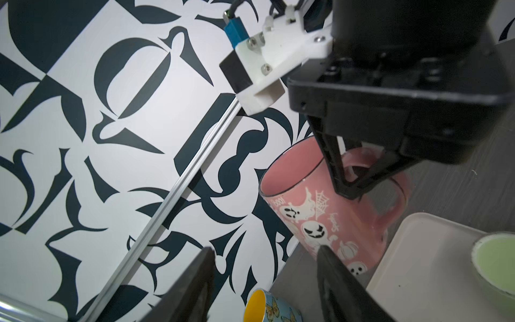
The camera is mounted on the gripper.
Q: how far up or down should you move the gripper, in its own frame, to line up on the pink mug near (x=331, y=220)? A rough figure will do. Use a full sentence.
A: The gripper's vertical error to the pink mug near (x=331, y=220), expressed in its own frame, is 3 cm down.
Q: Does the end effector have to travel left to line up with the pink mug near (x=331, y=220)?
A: No.
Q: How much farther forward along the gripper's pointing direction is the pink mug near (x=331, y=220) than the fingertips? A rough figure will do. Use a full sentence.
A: In the pointing direction, the distance still to close between the jaws and the pink mug near (x=331, y=220) is 5 cm.
